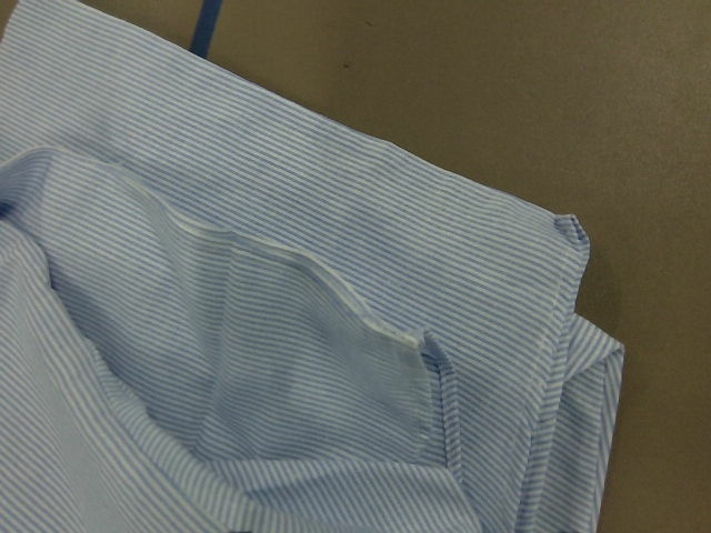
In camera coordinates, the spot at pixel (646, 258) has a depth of 19.7 cm.
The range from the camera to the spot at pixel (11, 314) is 23.0 cm.
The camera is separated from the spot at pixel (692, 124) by 19.7 cm.
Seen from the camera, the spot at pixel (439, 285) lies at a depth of 20.0 cm.
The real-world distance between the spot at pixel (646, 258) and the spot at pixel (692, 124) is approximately 5.5 cm.
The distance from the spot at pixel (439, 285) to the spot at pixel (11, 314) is 19.0 cm.
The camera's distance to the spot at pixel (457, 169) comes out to 21.4 cm.
